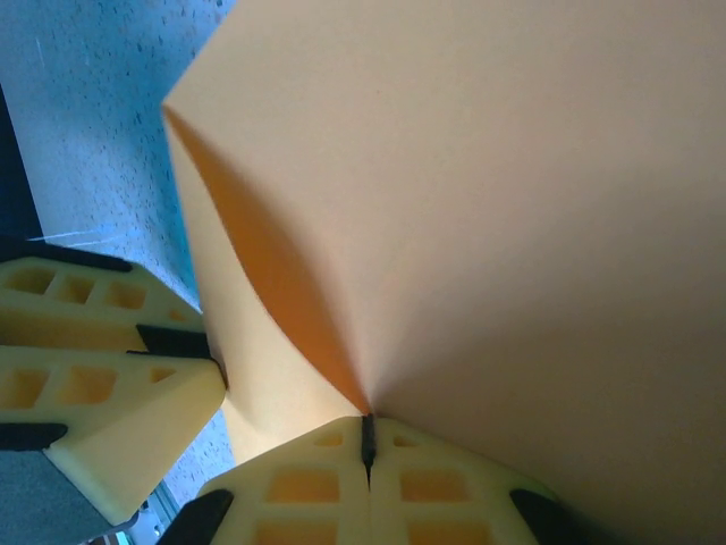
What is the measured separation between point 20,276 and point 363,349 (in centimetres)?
9.5

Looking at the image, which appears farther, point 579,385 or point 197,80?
point 197,80

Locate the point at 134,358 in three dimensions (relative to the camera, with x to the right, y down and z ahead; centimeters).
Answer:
(-5.5, 1.9, 10.6)

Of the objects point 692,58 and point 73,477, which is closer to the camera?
point 692,58

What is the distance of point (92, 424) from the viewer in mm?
91

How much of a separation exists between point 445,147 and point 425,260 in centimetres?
1.7

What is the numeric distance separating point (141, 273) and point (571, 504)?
0.396 feet

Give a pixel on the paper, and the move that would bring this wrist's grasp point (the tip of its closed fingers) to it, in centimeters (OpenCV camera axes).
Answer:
(488, 204), offset (1.5, -4.4, -3.5)

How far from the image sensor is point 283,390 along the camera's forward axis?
0.359 ft

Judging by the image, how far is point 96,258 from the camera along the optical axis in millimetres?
127

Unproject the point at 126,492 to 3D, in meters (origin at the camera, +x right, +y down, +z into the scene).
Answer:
(-0.055, 0.050, 0.102)

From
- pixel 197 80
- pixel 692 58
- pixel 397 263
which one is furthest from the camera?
pixel 197 80

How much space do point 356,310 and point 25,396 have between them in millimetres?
73

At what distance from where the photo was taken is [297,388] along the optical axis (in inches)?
4.13

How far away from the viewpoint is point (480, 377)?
0.07 metres

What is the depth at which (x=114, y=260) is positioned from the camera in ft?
0.42

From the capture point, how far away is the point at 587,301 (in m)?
0.05

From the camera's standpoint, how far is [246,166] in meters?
0.10
